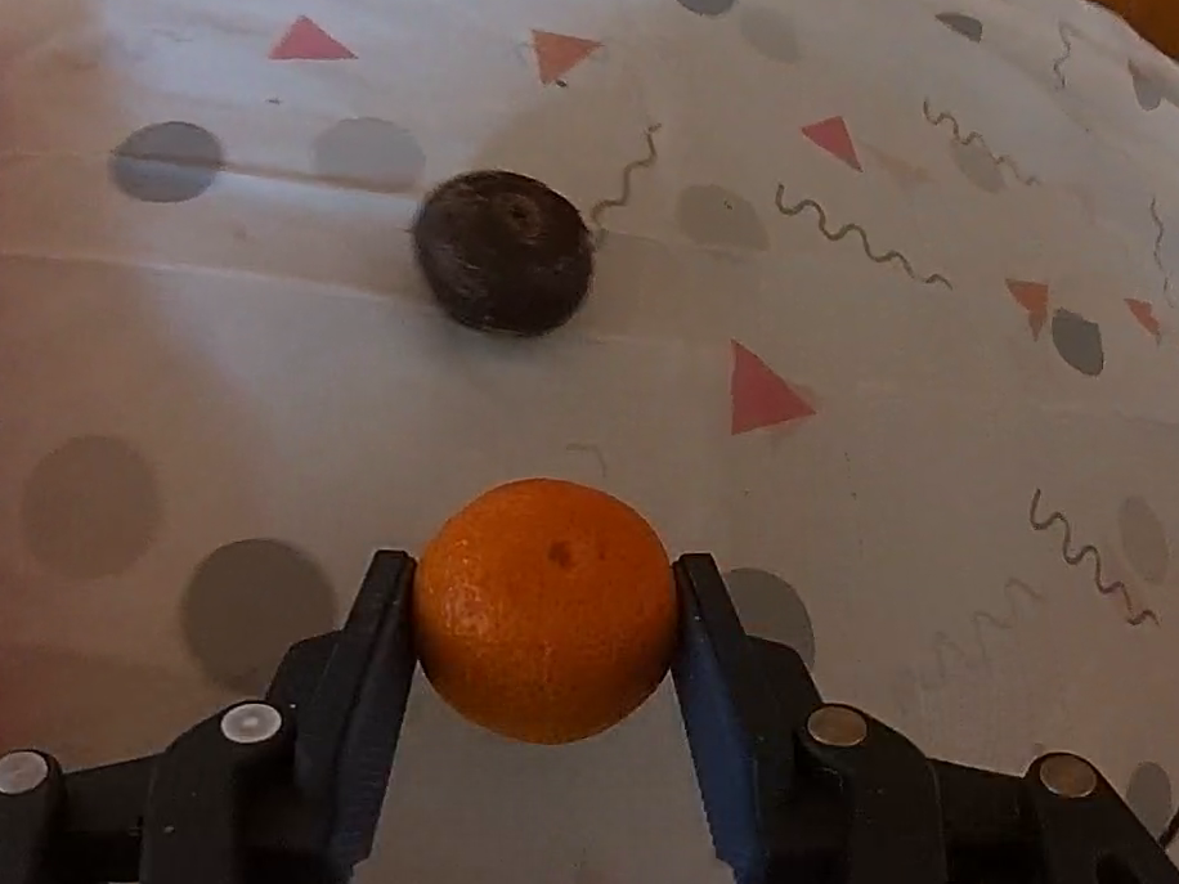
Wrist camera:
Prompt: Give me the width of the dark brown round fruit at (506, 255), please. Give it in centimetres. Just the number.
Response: 4.0

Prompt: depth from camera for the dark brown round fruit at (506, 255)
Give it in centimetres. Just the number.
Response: 17.1

